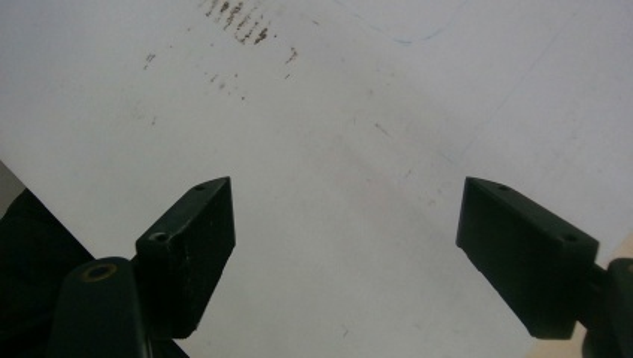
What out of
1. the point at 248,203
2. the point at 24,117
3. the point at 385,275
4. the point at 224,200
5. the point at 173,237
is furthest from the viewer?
the point at 24,117

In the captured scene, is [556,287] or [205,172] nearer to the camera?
[556,287]

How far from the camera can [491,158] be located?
0.238 metres

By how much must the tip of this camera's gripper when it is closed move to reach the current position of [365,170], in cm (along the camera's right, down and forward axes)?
(2.9, -1.3, 13.7)

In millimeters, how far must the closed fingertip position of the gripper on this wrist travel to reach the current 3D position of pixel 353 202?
138

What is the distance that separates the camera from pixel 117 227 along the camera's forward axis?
0.275m

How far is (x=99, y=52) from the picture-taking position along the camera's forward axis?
0.295 m

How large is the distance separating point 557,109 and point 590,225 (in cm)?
8.6

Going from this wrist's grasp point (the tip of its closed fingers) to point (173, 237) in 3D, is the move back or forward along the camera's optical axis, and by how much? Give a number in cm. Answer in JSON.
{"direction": "back", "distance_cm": 4.5}

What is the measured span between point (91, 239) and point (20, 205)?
0.689 feet

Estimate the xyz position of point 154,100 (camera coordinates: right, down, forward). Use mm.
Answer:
(-141, -68, 282)

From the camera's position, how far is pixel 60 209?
28.4 centimetres

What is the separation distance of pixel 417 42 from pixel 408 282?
7.28 inches

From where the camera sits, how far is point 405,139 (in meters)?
0.248

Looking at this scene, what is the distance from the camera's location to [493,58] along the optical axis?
0.805ft

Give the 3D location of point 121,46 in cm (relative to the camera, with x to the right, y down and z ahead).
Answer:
(-17.6, -12.0, 29.2)

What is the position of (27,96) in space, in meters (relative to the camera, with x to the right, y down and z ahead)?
(-0.269, -0.077, 0.301)

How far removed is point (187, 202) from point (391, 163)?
0.188m

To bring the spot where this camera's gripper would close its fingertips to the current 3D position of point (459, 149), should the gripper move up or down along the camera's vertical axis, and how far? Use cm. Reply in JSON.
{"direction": "up", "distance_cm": 2.8}

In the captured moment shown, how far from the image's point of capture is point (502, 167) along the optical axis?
9.30 inches

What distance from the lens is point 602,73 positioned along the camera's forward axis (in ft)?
0.767

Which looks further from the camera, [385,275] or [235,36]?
[235,36]

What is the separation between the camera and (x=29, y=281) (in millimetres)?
366

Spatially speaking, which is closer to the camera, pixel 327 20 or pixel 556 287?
pixel 556 287

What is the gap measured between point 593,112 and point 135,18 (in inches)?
15.06

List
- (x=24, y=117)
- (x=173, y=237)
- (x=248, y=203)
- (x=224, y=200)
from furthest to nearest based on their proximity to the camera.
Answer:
(x=24, y=117), (x=248, y=203), (x=224, y=200), (x=173, y=237)

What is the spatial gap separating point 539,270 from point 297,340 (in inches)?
8.22
